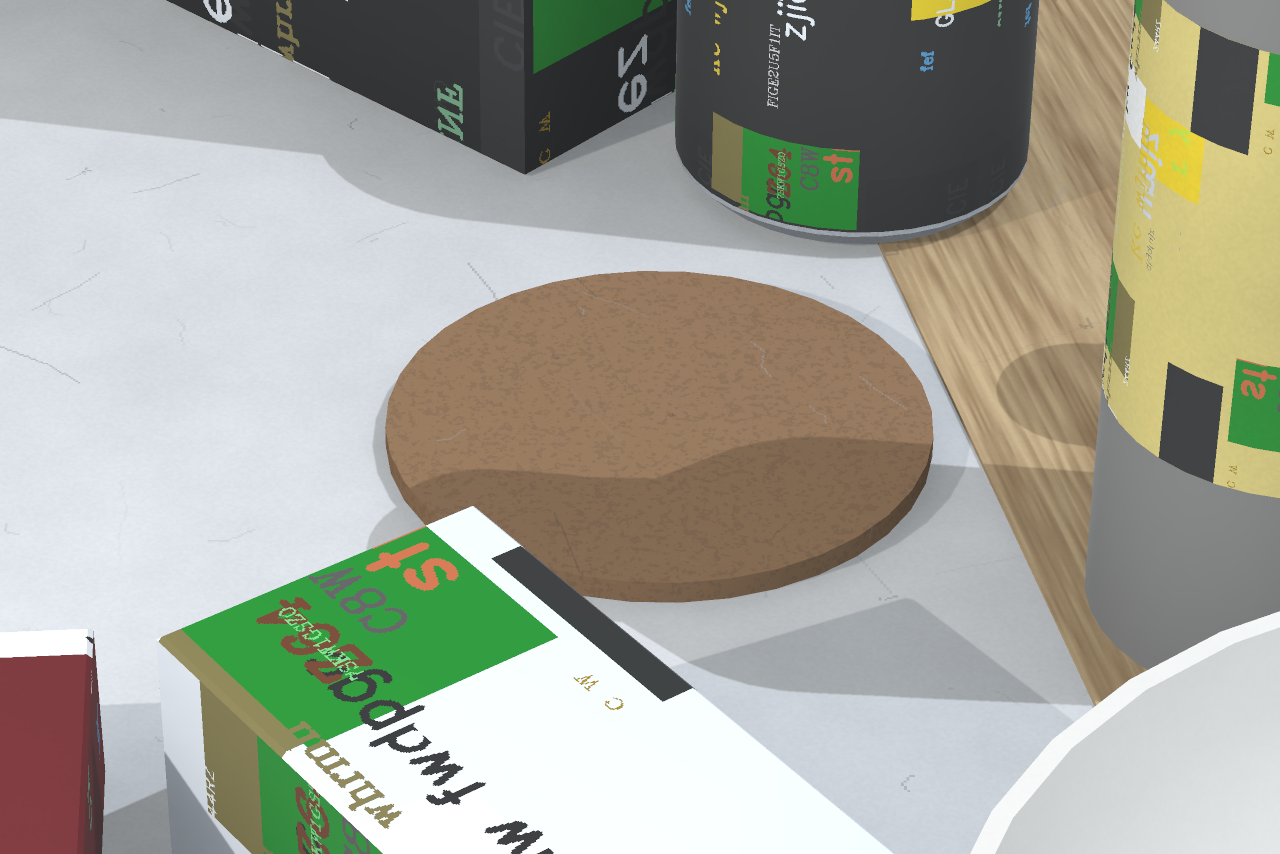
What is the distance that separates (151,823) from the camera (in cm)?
62.8

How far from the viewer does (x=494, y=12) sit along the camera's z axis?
2.518 feet

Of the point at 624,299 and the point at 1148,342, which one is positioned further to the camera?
the point at 624,299

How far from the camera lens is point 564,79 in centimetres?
77.9

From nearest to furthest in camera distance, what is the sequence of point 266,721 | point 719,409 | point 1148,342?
point 266,721
point 1148,342
point 719,409

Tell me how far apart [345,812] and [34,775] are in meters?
0.053

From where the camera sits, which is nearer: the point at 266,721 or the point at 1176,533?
the point at 266,721

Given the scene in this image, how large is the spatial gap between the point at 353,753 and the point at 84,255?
207 millimetres

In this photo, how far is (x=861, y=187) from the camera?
75.1 centimetres

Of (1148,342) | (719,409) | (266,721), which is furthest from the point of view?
(719,409)

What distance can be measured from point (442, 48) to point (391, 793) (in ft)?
0.805

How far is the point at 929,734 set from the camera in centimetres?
64.7

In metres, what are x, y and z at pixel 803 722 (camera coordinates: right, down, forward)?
(0.025, 0.046, 0.650)

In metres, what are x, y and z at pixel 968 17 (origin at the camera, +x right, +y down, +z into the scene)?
(0.058, -0.072, 0.737)

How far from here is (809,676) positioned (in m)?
0.659

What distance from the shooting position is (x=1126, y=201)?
62.8 centimetres

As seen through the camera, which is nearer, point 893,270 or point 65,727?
point 65,727

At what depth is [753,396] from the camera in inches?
28.19

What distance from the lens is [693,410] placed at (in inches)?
28.04

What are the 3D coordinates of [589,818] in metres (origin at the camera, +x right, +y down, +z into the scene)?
(-0.007, 0.053, 0.565)

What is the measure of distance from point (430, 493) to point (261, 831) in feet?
0.371

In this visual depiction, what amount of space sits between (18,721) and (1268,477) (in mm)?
189

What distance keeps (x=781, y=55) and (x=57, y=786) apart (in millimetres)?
217
